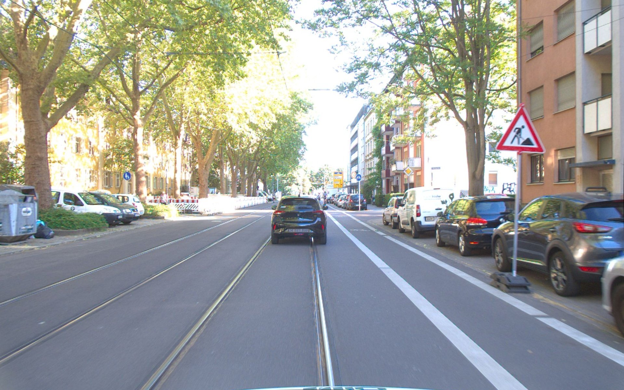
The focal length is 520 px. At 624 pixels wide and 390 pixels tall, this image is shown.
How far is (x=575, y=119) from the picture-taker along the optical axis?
833 inches

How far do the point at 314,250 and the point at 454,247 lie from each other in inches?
165

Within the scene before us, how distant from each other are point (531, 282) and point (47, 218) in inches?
694

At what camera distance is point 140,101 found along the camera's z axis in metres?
42.9

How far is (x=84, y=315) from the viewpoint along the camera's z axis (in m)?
6.76

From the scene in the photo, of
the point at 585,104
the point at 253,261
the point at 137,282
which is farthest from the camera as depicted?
the point at 585,104

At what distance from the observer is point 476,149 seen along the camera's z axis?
87.5 ft

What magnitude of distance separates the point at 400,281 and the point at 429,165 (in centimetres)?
3940

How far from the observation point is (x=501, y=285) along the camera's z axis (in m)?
8.97

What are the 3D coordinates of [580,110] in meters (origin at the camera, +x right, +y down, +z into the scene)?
(10.17, -2.98, 20.24)

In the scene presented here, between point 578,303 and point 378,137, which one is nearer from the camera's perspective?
point 578,303

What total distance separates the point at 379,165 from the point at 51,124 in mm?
55984

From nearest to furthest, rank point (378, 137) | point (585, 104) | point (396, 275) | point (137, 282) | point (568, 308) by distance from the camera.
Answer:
point (568, 308) → point (137, 282) → point (396, 275) → point (585, 104) → point (378, 137)

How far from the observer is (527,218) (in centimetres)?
997

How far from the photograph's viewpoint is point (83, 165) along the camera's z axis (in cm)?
5156

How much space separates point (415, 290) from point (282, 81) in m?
45.0

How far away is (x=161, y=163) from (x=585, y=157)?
2666 inches

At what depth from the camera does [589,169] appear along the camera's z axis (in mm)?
20051

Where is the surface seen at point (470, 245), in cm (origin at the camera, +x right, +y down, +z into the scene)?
(385, 128, 1316)

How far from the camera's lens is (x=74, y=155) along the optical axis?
163ft

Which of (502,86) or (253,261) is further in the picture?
(502,86)

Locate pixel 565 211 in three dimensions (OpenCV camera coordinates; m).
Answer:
(4.03, 0.31, 8.51)

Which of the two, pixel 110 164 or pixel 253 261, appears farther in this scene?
pixel 110 164
